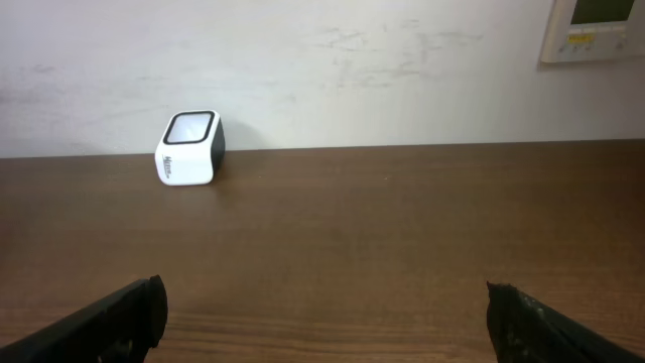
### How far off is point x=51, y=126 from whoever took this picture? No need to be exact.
Roughly 658 millimeters

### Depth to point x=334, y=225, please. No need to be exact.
Roughly 419 millimeters

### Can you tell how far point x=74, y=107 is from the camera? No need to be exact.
Roughly 635 millimeters

